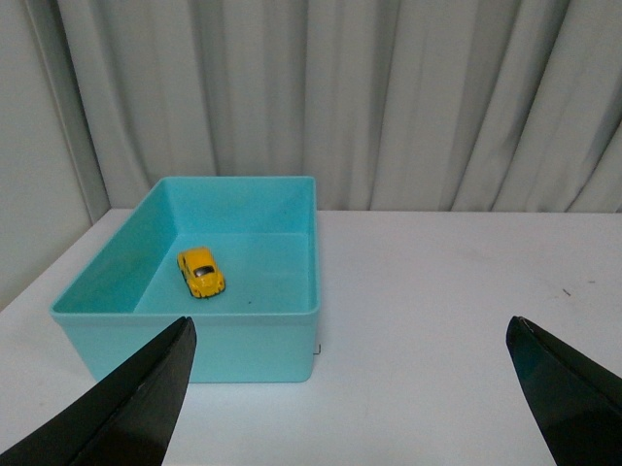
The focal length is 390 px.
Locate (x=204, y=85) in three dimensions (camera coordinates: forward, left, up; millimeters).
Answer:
(572, 157, 226)

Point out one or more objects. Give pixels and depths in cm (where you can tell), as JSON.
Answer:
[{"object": "yellow beetle toy", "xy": [200, 271], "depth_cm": 48.5}, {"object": "turquoise bin", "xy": [251, 348]}]

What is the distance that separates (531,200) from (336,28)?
0.434 meters

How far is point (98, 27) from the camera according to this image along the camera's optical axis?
20.65 inches

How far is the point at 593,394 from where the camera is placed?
0.242 ft

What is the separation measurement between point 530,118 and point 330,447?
555 millimetres

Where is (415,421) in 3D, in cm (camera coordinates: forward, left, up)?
(35.9, -9.8, -17.1)

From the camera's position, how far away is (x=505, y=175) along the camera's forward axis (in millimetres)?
654

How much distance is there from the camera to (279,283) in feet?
1.718

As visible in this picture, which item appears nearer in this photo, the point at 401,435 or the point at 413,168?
the point at 401,435

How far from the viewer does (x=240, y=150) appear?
623 millimetres

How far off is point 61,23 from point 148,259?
1.204ft

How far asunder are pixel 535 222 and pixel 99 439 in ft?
2.567

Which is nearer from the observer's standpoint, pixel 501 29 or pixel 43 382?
pixel 43 382

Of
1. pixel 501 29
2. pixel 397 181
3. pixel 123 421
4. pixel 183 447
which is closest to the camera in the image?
pixel 123 421

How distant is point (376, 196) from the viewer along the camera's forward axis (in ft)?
2.188

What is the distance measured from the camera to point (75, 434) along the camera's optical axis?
6.2 cm

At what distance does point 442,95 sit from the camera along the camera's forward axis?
22.66 inches
